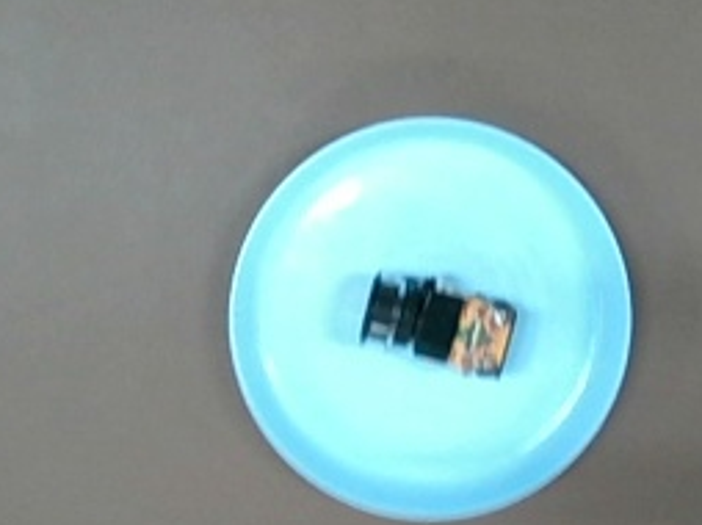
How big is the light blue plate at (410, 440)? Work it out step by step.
True size ≈ 18.6 cm
Edge pixels: (230, 319), (631, 319)
Size in the image = 631 - 230 = 401 px
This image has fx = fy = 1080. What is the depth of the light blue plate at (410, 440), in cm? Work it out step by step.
Distance from the camera = focal length × true size / size in the image = 1080 × 18.6 / 401 = 50.1 cm
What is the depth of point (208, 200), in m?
0.51
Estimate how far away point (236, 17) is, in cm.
49.1
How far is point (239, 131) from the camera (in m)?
0.50
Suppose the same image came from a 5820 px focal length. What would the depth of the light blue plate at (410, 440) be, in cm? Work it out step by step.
Distance from the camera = focal length × true size / size in the image = 5820 × 18.6 / 401 = 270.0 cm
